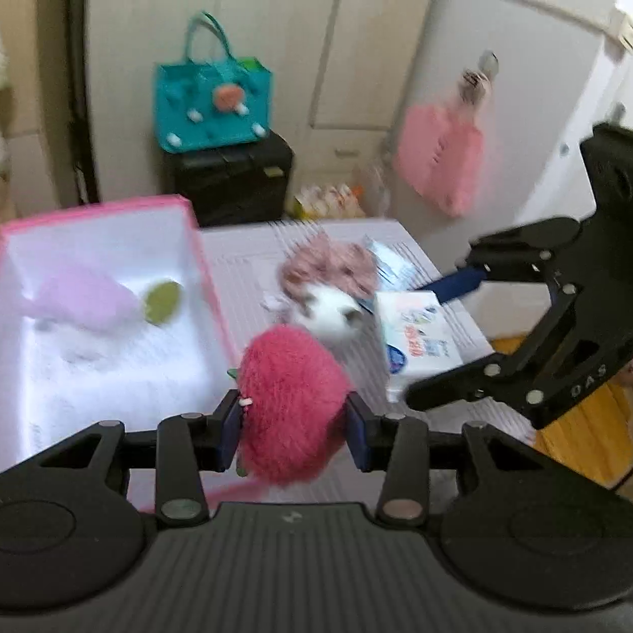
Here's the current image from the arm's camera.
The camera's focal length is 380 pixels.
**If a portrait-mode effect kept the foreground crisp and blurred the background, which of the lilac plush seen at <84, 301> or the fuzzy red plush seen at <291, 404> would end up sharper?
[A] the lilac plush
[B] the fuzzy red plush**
[B]

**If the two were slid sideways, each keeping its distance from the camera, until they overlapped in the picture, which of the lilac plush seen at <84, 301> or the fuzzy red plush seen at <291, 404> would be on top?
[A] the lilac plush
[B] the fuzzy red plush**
[B]

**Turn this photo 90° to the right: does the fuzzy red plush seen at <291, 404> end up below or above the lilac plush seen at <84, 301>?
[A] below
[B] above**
[A]

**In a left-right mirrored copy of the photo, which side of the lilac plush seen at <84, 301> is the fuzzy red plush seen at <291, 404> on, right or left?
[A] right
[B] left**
[B]

